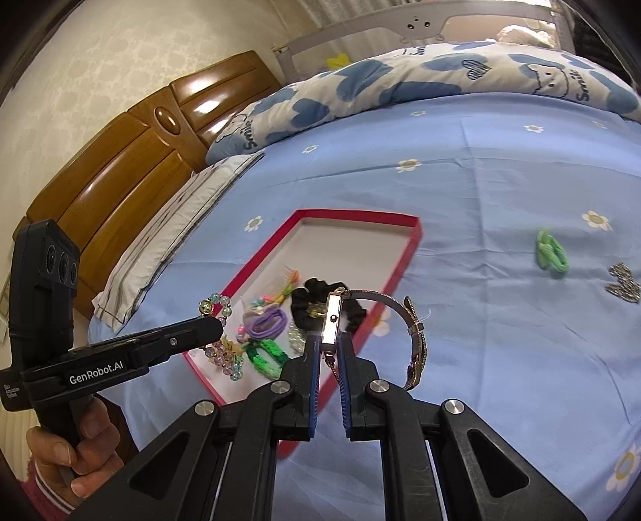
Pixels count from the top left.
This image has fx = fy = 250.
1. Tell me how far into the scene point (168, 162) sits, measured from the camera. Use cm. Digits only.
86.6
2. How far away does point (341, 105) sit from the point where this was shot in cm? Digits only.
69.1
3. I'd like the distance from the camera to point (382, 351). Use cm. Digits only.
21.2
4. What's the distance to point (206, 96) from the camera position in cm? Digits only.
94.7
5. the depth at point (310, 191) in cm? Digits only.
46.7
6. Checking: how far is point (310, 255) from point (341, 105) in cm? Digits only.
65.0
